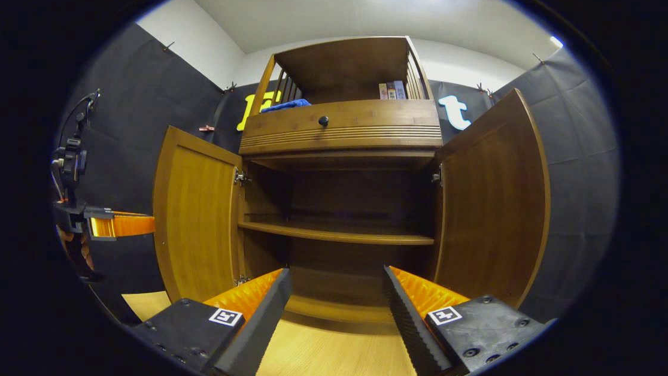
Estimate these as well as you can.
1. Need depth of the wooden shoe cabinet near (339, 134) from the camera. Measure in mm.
Estimated at 452 mm.
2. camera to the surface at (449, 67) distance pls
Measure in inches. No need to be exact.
It's 48 in away.
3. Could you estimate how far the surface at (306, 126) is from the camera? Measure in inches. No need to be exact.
19 in or so.
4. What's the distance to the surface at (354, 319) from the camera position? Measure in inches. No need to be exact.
The depth is 16 in.
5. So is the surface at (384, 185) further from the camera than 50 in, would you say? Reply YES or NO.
NO
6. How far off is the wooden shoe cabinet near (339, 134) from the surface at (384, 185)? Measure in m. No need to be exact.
0.38 m
